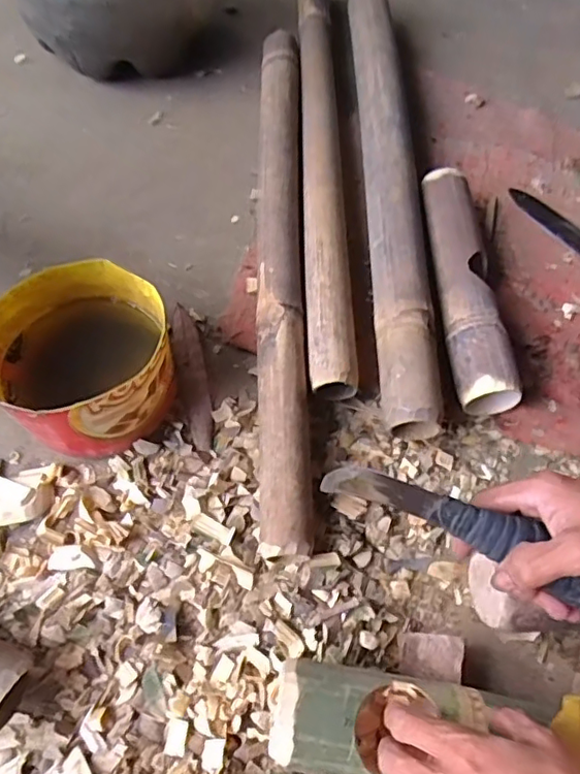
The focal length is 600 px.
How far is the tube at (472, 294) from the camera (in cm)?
61.6
